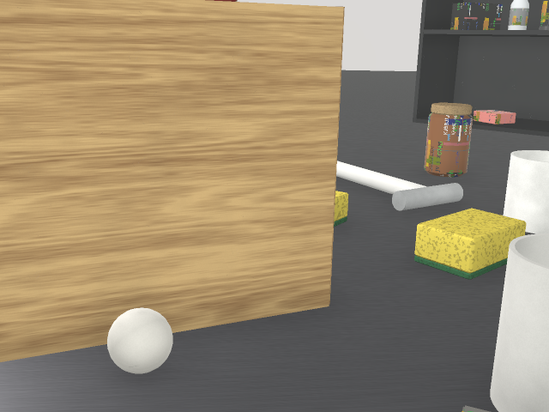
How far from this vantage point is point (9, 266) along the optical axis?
39.7 centimetres

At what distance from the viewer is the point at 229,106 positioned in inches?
16.94

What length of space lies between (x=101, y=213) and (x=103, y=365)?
10.4 centimetres

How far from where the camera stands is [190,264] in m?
0.449

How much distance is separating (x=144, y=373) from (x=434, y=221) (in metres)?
0.348

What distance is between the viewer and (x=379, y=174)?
911 millimetres

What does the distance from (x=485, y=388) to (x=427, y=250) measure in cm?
22.6

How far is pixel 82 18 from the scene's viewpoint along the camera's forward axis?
0.377 meters

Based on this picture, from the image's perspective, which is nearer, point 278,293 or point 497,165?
point 278,293

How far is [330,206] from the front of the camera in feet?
1.592

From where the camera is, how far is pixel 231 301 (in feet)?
1.545

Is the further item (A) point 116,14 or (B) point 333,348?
(B) point 333,348

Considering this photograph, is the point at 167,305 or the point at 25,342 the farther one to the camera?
the point at 167,305

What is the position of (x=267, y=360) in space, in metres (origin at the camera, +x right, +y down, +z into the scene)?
(-0.005, 0.108, 0.421)

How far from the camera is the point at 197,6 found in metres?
0.404

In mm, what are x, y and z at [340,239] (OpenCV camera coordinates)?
(75, 38, 686)

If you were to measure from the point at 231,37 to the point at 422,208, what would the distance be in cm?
48.4

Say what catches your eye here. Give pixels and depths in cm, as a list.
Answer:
- ball (140, 341): 38.0 cm
- jar (448, 139): 100.2 cm
